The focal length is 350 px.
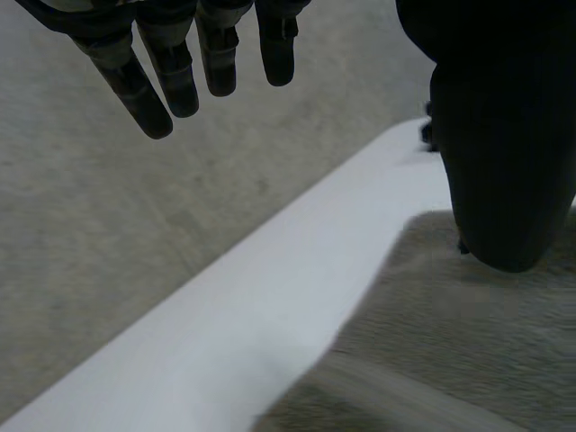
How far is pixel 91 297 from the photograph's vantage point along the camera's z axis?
58.1cm

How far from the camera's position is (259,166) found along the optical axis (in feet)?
2.39

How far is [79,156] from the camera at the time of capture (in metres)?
0.55

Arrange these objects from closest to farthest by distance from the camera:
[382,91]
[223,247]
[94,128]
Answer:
[94,128] < [223,247] < [382,91]

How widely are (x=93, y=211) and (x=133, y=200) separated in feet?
0.21

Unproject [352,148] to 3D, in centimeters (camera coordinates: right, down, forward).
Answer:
(15.9, -17.8, 88.4)

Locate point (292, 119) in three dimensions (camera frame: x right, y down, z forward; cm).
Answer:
(0.9, -21.6, 76.4)

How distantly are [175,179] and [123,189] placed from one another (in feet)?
0.29

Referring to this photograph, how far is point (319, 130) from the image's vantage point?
2.666ft

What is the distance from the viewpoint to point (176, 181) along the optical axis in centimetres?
63.5

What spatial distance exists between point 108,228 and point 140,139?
0.16 metres

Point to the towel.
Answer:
(450, 342)

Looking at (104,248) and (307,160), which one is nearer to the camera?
(104,248)

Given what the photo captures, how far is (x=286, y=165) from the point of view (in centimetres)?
76.8

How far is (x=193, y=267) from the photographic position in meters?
0.67

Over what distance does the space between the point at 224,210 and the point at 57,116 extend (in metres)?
0.31

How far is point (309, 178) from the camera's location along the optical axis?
0.81 m

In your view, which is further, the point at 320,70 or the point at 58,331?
the point at 320,70
